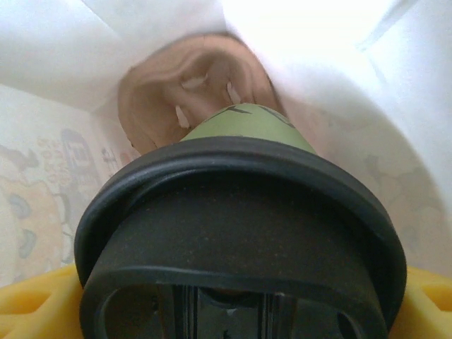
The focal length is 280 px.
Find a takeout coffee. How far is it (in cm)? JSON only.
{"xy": [240, 234], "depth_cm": 5.1}
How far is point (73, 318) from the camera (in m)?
0.08
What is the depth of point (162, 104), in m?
0.20
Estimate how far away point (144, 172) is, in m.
0.06
